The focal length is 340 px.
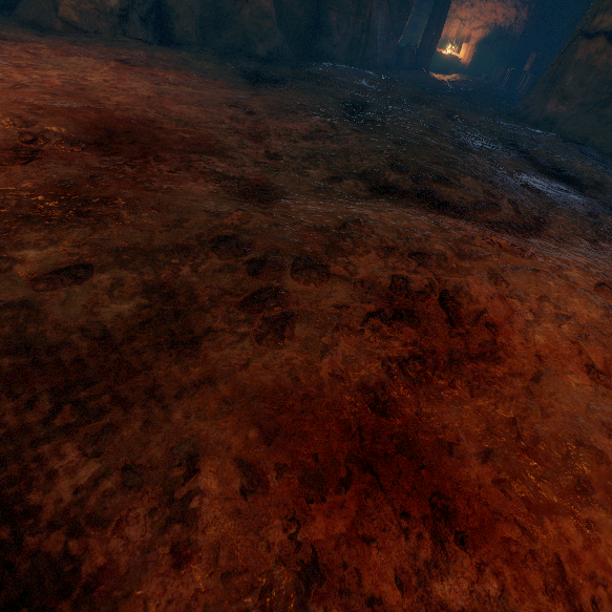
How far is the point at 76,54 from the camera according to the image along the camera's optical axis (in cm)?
463

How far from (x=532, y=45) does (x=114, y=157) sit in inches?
716

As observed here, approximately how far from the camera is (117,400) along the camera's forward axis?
43.6 inches

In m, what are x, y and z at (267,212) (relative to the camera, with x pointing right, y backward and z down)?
(-0.24, -2.14, -0.59)

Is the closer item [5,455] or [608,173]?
[5,455]

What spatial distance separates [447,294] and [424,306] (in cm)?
19

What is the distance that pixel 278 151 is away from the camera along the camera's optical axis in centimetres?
323

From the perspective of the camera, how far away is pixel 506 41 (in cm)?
1412

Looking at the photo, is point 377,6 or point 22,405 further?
point 377,6

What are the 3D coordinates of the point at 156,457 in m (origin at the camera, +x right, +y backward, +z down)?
(-0.44, -1.00, 0.45)

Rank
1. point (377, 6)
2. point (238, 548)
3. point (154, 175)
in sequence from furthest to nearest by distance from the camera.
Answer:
point (377, 6)
point (154, 175)
point (238, 548)

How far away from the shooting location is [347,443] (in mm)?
1161

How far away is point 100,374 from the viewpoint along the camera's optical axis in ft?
3.92

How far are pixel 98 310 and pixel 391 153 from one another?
10.1 ft

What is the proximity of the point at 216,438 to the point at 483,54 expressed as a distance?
19618 mm

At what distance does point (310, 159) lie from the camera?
3.24 metres

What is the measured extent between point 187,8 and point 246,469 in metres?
8.99

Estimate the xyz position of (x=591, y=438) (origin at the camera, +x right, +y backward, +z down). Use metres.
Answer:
(1.19, -1.35, 0.55)

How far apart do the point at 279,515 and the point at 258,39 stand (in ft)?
31.0

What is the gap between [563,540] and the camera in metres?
1.03

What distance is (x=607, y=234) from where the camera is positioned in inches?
134

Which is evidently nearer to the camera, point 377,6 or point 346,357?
point 346,357

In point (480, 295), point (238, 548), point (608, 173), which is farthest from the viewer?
point (608, 173)
